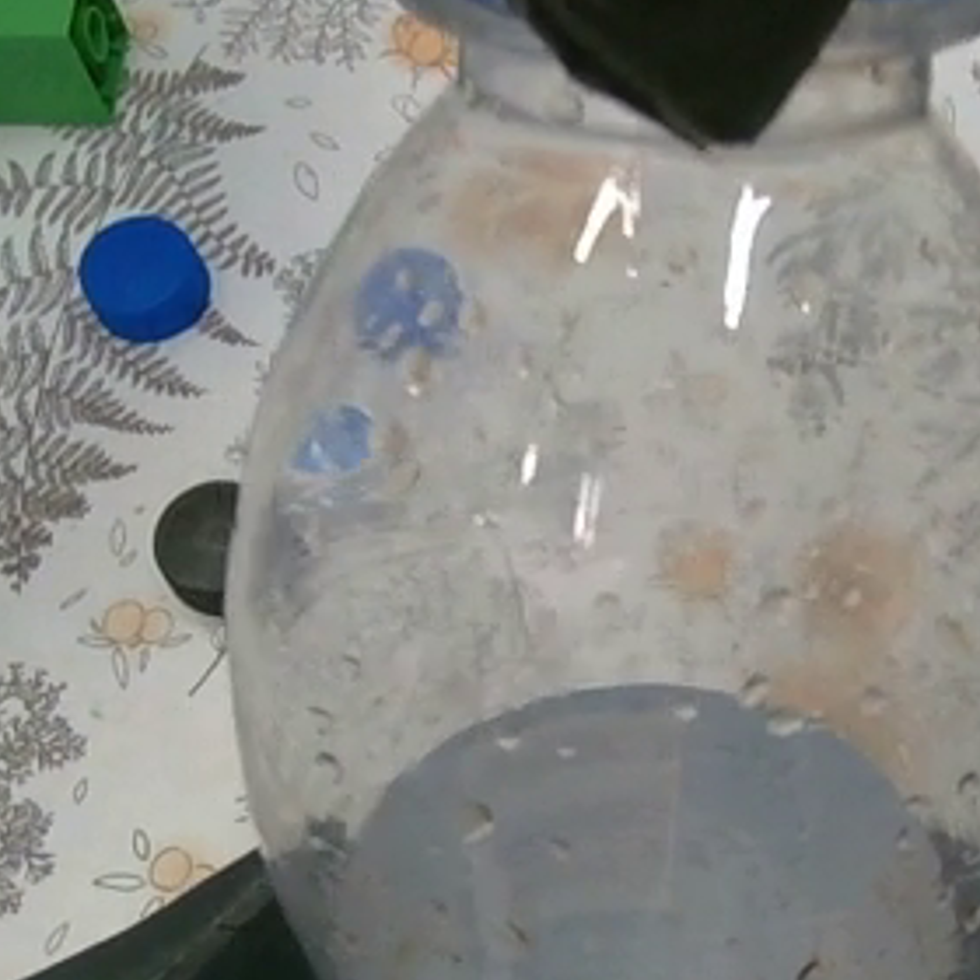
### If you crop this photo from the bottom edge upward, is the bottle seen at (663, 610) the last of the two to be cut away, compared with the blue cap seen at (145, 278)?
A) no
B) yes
A

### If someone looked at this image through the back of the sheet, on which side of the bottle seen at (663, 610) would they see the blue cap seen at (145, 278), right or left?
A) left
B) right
B

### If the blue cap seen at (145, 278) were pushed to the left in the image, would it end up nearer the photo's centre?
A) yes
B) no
B

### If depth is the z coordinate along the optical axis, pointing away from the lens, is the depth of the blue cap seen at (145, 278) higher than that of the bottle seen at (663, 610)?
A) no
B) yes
B

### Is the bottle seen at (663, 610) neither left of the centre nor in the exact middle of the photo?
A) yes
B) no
A

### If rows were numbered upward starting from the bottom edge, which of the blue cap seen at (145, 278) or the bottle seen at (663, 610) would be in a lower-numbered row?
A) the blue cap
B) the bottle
B

